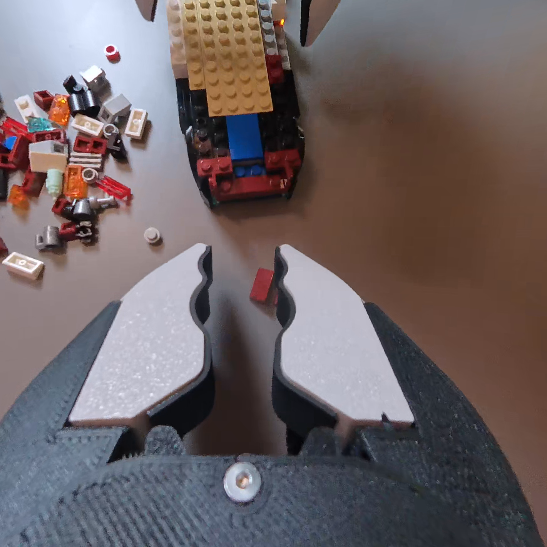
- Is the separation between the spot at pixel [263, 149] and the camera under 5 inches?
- Nope.
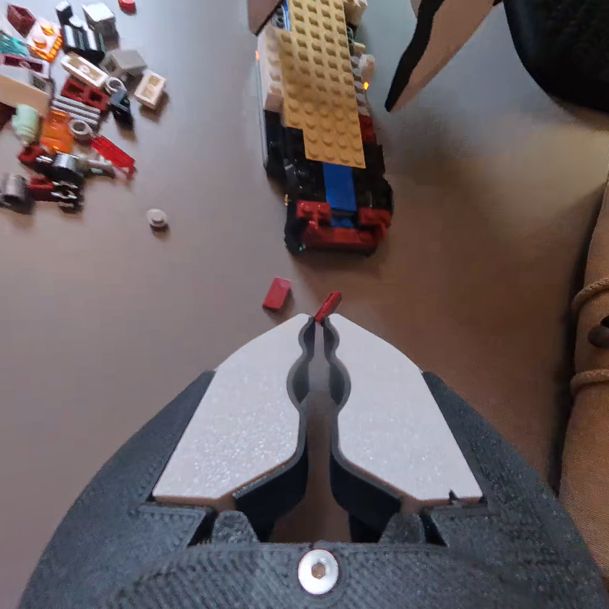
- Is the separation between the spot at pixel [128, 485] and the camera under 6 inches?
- Yep.
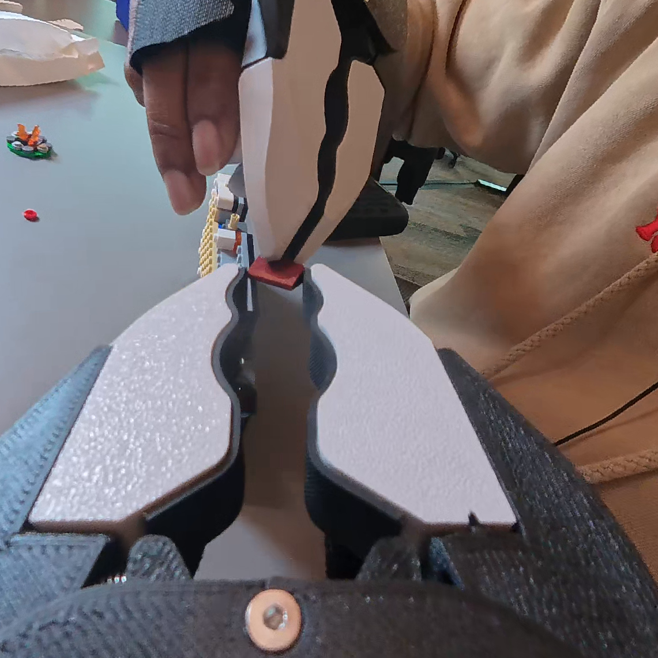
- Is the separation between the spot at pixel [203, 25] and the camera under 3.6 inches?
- Nope.
